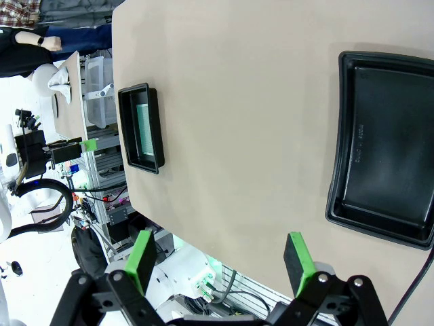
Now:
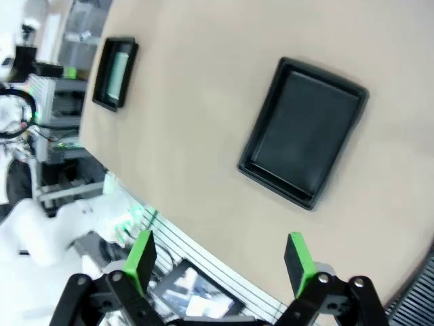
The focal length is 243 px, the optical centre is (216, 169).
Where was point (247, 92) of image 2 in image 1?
[308, 111]
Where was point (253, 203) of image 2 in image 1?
[351, 249]
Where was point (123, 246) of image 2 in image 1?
[209, 300]
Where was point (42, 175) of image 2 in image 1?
[109, 235]
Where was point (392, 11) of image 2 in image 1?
out of view
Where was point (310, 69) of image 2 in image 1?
[386, 58]
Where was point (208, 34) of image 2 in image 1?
[230, 51]
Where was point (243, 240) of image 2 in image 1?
hidden
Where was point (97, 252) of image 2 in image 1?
[183, 306]
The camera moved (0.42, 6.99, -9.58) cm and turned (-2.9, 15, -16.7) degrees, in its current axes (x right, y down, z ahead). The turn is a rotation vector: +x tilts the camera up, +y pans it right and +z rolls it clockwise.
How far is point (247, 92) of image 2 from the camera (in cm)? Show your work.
In image 1: (308, 111)
Lens distortion: too large to triangulate
Depth ≈ 39.2 cm
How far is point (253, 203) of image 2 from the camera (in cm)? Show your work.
In image 1: (351, 249)
Lens distortion: too large to triangulate
Depth ≈ 41.4 cm
